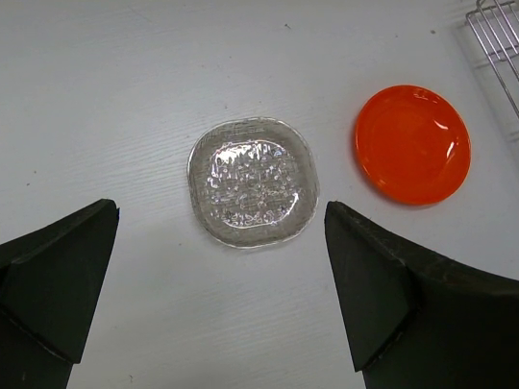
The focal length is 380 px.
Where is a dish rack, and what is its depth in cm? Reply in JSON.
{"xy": [506, 23], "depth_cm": 48.8}
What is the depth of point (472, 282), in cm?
6.8
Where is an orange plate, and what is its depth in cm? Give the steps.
Position in the image: (410, 134)
Opposite edges: (368, 101), (456, 188)
Span in pixels = √((456 − 368)² + (188 − 101)²) = 124 px
Actual span ≈ 15.1 cm
Depth = focal length × actual span / span in pixels = 380 × 15.1 / 124 = 46.3 cm
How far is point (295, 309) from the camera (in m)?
0.418
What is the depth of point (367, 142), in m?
0.459
